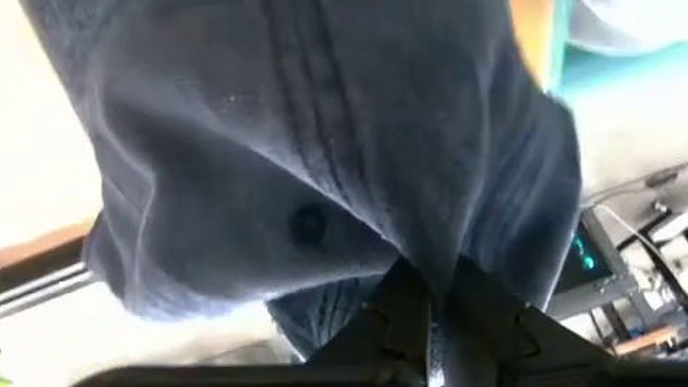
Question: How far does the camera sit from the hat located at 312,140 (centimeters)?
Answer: 8.4

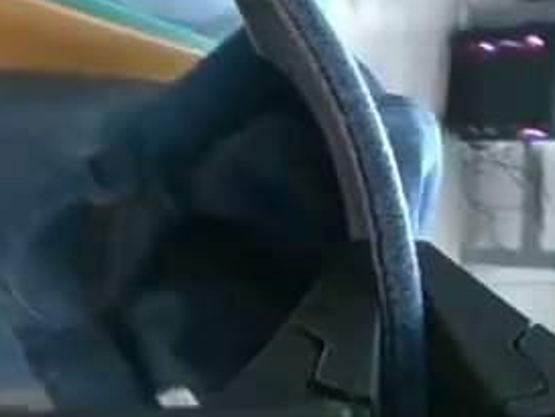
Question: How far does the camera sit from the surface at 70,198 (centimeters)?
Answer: 27.0

